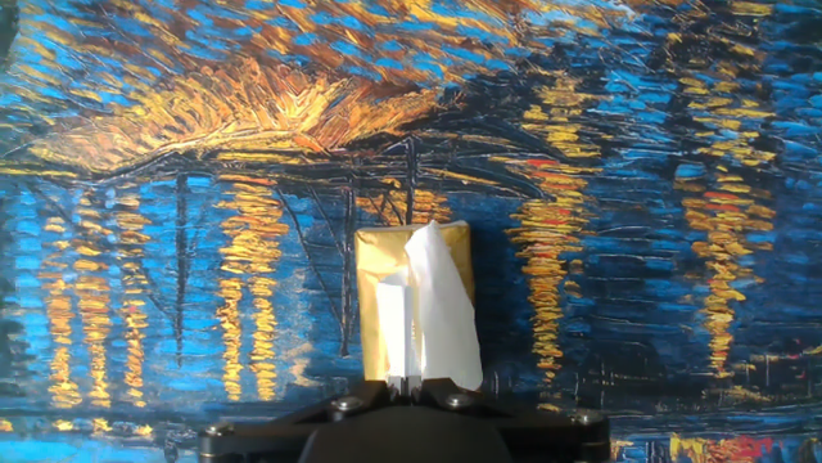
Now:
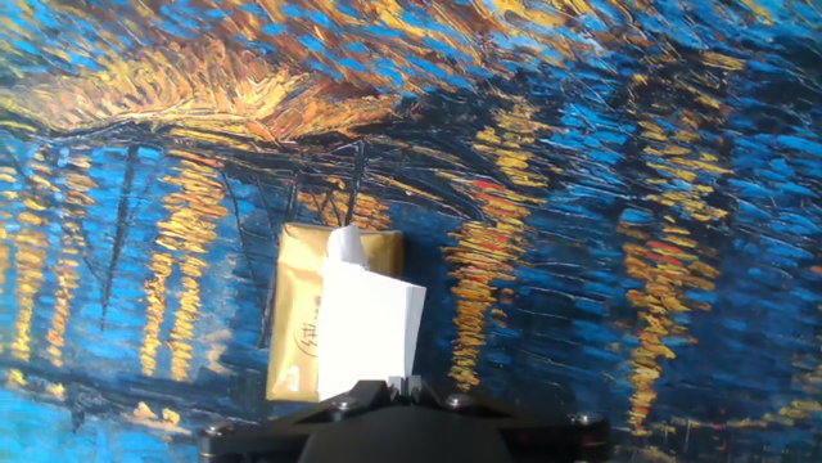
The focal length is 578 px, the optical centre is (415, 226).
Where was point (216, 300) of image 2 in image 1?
[291, 315]
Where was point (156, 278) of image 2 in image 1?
[227, 304]
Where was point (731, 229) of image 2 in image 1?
[781, 169]
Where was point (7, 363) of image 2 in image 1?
[88, 413]
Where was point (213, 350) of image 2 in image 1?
[297, 365]
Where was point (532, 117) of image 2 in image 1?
[576, 89]
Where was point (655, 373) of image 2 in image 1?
[729, 317]
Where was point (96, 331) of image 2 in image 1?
[175, 366]
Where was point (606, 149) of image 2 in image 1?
[652, 110]
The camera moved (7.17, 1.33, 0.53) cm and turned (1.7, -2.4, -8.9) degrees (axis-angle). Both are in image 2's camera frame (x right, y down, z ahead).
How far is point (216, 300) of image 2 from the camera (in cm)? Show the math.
In image 1: (291, 315)
Lens distortion: small
Without the rotation = (291, 315) rotated by (-1.7, 2.4, 8.9) degrees = (302, 313)
Parallax in x = 302 − 216 = 86 px
Pixels from centre = 302 − 415 = -113 px
Depth = (focal length × move right − pixels from centre × move ahead) / parallax = (578 × 7.17 − (-113) × 0.53) / 86 = (4144.26 − (-59.89)) / 86 = 4204.15 / 86 = 48.9 cm
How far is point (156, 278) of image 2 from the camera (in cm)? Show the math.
In image 1: (227, 304)
Lens distortion: small
Without the rotation = (227, 304) rotated by (-1.7, 2.4, 8.9) degrees = (242, 292)
Parallax in x = 242 − 156 = 86 px
Pixels from centre = 242 − 415 = -173 px
Depth = (focal length × move right − pixels from centre × move ahead) / parallax = (578 × 7.17 − (-173) × 0.53) / 86 = (4144.26 − (-91.69)) / 86 = 4235.95 / 86 = 49.3 cm
